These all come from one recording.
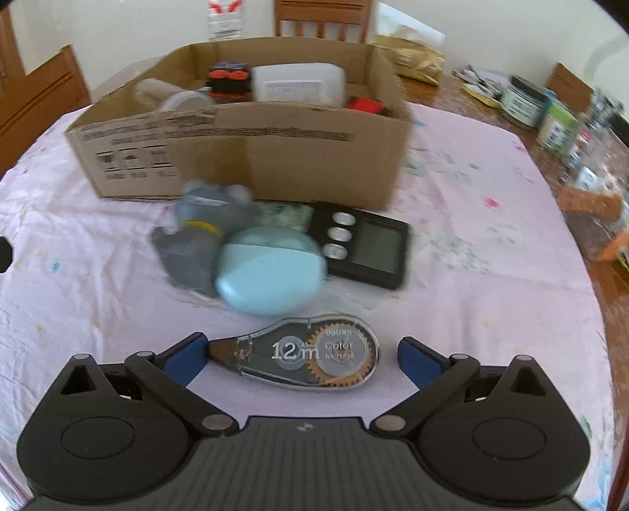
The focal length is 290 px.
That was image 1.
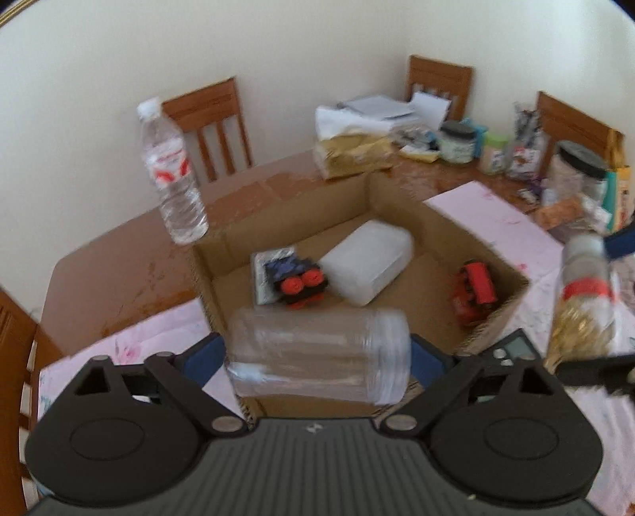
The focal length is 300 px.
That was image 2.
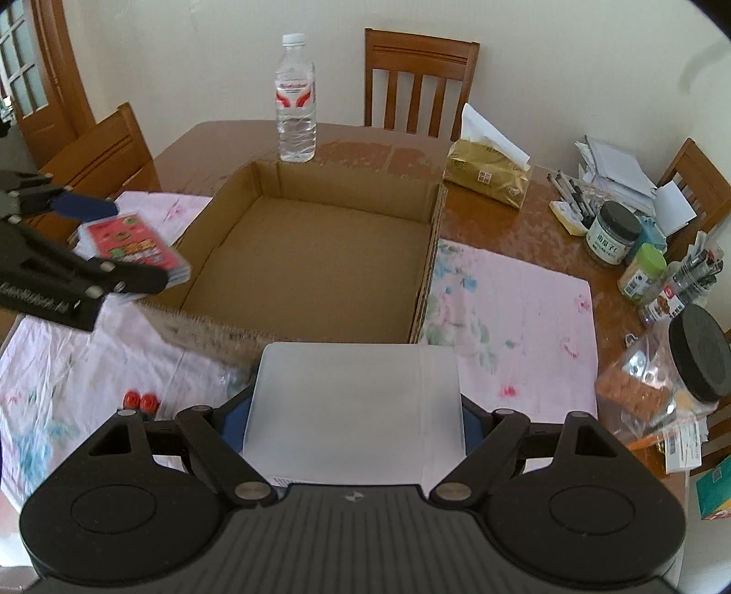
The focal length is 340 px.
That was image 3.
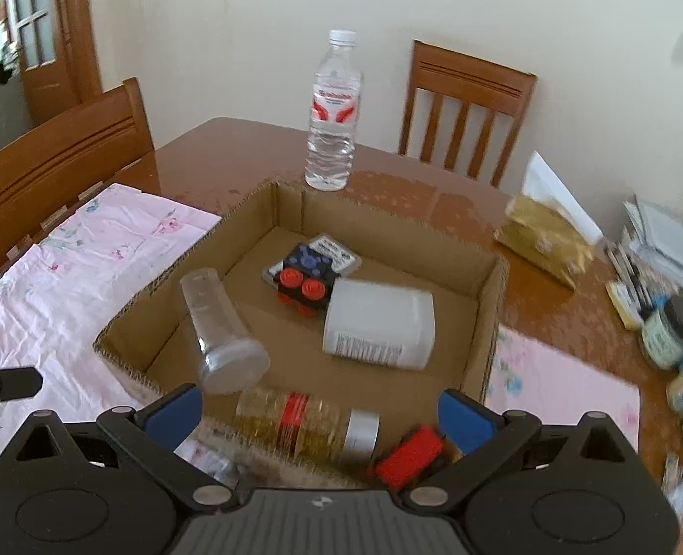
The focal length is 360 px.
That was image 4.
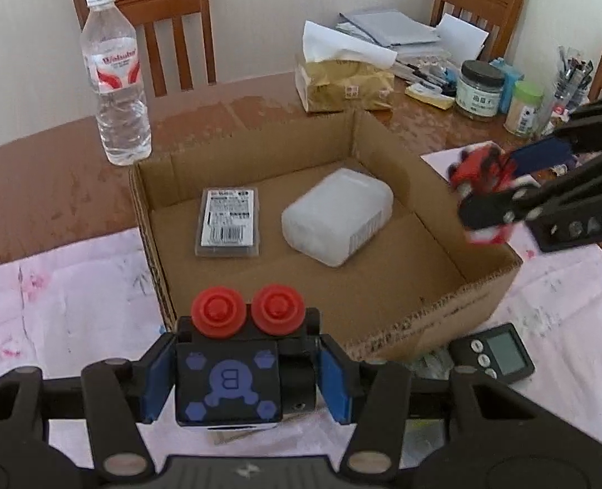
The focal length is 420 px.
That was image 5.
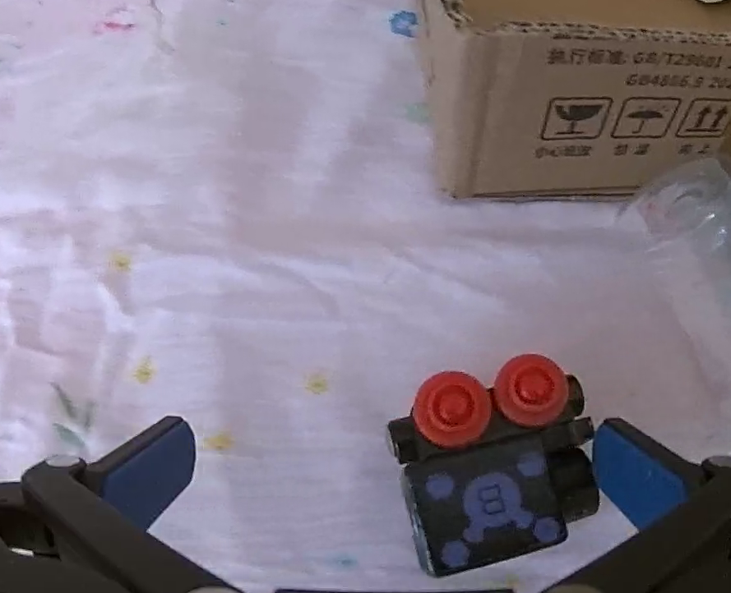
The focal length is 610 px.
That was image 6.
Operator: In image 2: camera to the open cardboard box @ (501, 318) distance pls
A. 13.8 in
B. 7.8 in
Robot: B
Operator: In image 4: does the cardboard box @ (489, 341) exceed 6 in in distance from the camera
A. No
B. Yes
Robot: B
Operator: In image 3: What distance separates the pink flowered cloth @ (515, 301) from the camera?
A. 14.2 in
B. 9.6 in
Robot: A
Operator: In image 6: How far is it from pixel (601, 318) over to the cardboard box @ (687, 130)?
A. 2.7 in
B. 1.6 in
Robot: A
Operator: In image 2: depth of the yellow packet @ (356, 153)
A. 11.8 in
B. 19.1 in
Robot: B
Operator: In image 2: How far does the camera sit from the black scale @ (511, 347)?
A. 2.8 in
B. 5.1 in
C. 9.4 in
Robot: C
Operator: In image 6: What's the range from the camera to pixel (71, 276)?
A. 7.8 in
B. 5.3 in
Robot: A
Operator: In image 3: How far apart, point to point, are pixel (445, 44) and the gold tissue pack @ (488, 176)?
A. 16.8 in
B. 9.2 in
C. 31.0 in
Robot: C
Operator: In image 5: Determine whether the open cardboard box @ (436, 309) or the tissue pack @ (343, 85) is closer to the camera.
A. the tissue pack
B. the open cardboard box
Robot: B
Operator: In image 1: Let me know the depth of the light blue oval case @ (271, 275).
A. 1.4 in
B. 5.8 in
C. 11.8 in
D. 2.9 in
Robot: B
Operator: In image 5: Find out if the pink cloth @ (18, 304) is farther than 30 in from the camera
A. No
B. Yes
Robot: A
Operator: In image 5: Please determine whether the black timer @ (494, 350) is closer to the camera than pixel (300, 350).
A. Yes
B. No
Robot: B
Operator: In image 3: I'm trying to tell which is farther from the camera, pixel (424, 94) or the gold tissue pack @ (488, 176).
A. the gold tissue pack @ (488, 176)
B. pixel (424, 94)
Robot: B
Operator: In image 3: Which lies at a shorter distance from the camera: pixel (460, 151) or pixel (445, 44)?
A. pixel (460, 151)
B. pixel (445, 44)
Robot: A
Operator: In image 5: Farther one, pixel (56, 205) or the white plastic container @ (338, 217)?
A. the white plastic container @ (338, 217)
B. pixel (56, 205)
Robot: B
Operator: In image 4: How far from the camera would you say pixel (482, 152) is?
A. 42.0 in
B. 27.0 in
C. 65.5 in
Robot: A
